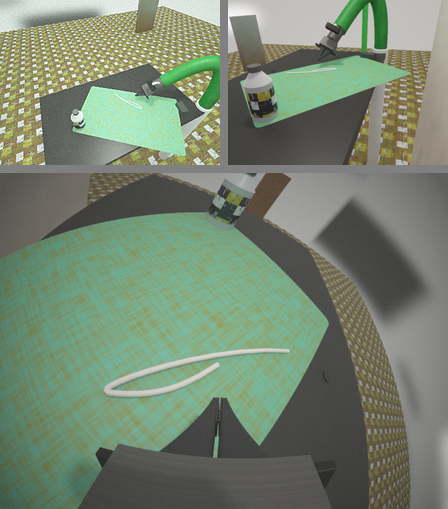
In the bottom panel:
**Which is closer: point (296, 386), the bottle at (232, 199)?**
Looking at point (296, 386) and the bottle at (232, 199), what sits nearer the lens is point (296, 386).

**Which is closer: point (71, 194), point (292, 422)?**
Looking at point (71, 194) and point (292, 422), what sits nearer the lens is point (292, 422).

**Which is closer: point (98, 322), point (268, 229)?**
Looking at point (98, 322) and point (268, 229), what sits nearer the lens is point (98, 322).

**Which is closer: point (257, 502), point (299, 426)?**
Looking at point (257, 502) and point (299, 426), what sits nearer the lens is point (257, 502).

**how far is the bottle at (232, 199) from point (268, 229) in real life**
The bottle at (232, 199) lies at a distance from point (268, 229) of about 0.230 meters.

